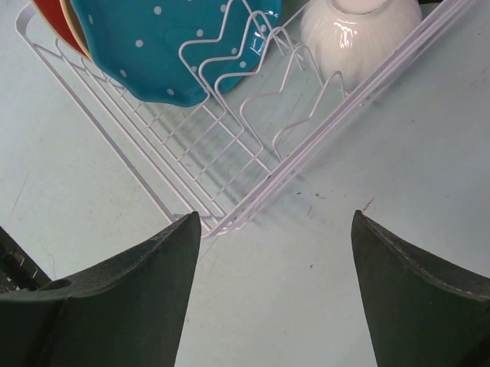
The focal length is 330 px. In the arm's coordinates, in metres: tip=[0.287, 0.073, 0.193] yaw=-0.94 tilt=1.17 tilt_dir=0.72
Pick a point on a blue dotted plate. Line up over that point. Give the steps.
Blue dotted plate: pixel (136, 30)
Spot straight below the gripper: (313, 249)
Gap right in the picture ≈ -0.135 m
Gap up in the picture ≈ 0.179 m
Picture right, in the arm's axes = (cos(yaw), sin(yaw)) = (cos(-0.94), sin(-0.94)) = (0.590, -0.808)
Picture up, in the arm's axes = (-sin(yaw), cos(yaw)) = (0.808, 0.590)
Move = gap right · picture right + gap up · picture up = -0.135 · (0.590, -0.808) + 0.179 · (0.808, 0.590) = (0.065, 0.215) m
Target = tip + move = (0.287, 0.073) + (0.065, 0.215) = (0.352, 0.288) m
Distance to move = √(0.065² + 0.215²) = 0.225 m
Already lined up (within 0.02 m)? 0.225 ≥ 0.02, so no
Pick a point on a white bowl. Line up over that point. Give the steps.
White bowl: pixel (355, 30)
Spot straight below the gripper: (313, 249)
Gap right in the picture ≈ 0.049 m
Gap up in the picture ≈ 0.176 m
Picture right, in the arm's axes = (cos(yaw), sin(yaw)) = (cos(-0.94), sin(-0.94)) = (0.590, -0.808)
Picture up, in the arm's axes = (-sin(yaw), cos(yaw)) = (0.808, 0.590)
Move = gap right · picture right + gap up · picture up = 0.049 · (0.590, -0.808) + 0.176 · (0.808, 0.590) = (0.171, 0.064) m
Target = tip + move = (0.287, 0.073) + (0.171, 0.064) = (0.458, 0.137) m
Distance to move = √(0.171² + 0.064²) = 0.183 m
Already lined up (within 0.02 m)? 0.183 ≥ 0.02, so no
